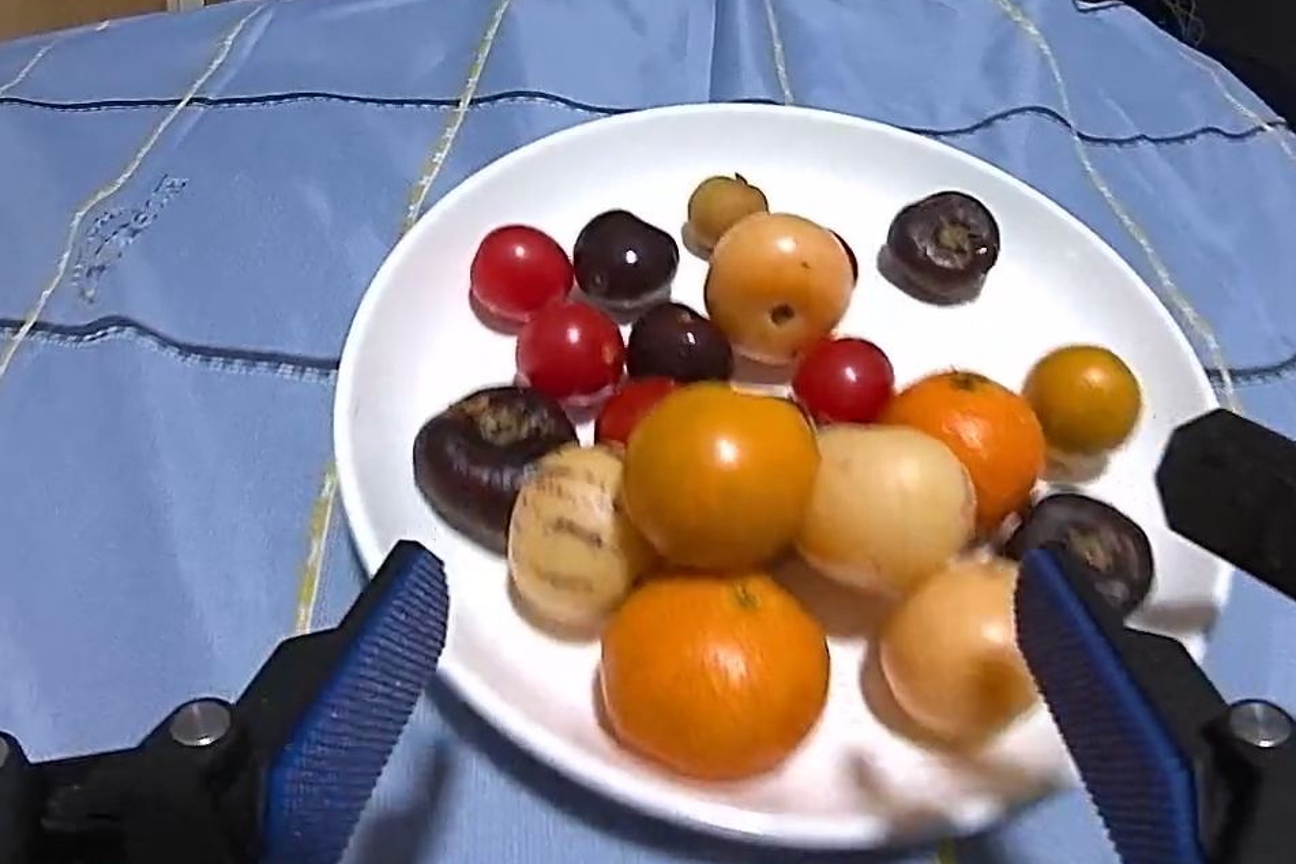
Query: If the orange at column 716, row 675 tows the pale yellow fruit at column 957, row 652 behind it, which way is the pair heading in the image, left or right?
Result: left
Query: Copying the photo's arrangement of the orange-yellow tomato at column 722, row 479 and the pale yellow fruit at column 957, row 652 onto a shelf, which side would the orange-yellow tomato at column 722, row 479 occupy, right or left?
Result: left
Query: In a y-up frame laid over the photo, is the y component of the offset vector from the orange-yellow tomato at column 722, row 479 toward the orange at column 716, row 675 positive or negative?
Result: negative
